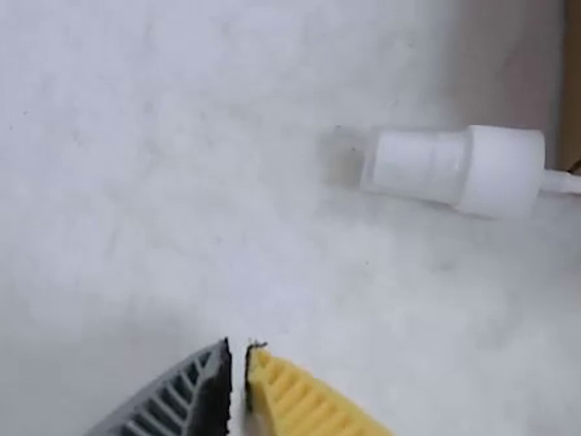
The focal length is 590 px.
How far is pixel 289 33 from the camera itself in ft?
0.60

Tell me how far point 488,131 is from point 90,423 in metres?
0.13

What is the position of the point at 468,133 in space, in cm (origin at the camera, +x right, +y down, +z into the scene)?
(4.7, -2.2, 16.1)

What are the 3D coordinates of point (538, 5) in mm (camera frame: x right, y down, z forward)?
(76, -65, 189)

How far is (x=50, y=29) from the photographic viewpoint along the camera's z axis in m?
0.18

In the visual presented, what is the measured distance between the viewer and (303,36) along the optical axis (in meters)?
0.18

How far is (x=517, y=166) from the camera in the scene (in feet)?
0.51

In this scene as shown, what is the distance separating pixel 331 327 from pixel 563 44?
4.37 inches

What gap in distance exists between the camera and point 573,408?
15.0cm

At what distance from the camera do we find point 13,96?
174 millimetres

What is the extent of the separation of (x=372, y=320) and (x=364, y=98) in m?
0.07

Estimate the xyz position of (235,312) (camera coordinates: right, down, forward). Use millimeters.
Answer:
(-15, 25, 155)

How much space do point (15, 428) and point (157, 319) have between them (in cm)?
4.3

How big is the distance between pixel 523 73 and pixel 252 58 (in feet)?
0.26

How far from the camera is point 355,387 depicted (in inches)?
5.89

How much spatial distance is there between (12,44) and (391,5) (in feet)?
0.38

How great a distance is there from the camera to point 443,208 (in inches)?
6.55

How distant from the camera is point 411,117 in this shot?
0.17 m
